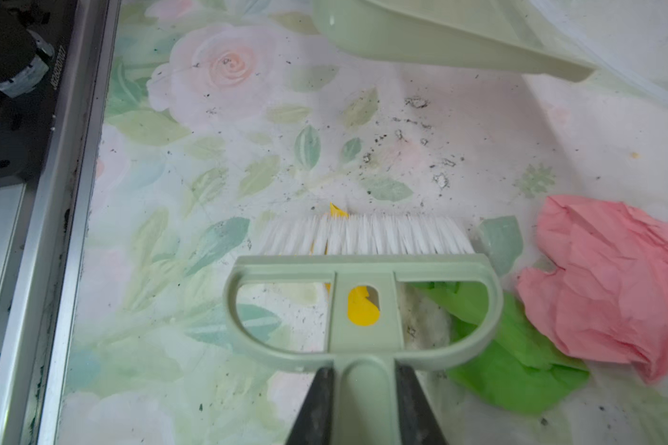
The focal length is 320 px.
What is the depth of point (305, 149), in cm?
23.8
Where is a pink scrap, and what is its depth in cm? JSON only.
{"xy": [618, 286], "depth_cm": 17.8}
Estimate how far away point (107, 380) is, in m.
0.174
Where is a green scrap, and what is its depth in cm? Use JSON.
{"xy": [510, 360], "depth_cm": 17.5}
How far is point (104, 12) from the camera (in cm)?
29.8
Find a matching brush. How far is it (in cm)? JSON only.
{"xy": [362, 291], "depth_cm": 11.9}
